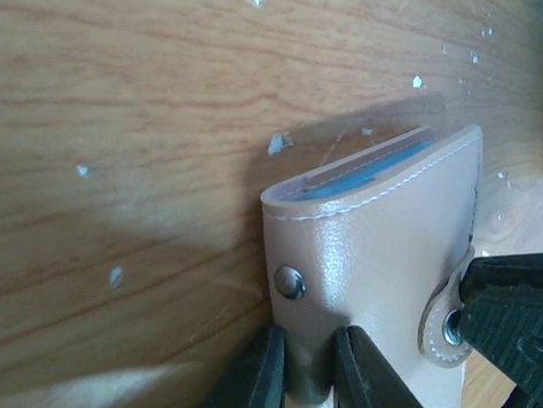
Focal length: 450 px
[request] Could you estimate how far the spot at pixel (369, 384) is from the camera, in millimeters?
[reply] 67
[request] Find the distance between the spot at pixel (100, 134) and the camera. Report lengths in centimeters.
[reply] 6.4
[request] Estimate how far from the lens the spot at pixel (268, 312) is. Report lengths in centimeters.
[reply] 9.7
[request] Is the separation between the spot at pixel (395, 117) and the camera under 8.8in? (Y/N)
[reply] Y.
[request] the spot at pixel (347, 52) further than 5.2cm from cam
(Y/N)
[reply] Y.
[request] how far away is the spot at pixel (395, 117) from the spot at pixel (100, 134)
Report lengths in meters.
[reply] 0.081
